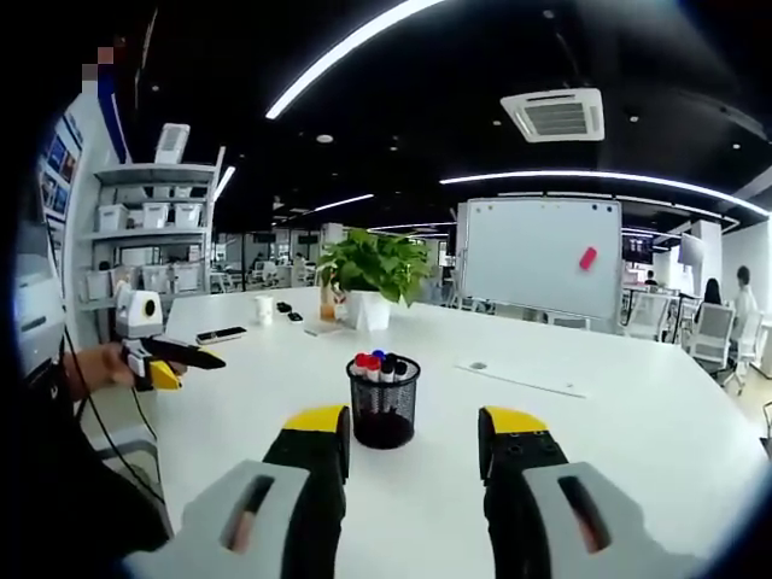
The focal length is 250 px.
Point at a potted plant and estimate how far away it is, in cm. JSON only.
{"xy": [379, 270], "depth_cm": 73.3}
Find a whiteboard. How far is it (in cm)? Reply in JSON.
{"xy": [526, 246], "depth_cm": 121.9}
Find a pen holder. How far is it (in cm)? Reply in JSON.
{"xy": [381, 404], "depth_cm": 26.7}
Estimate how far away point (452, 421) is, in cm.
33.9
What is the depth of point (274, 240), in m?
5.274
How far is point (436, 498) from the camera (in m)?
0.194
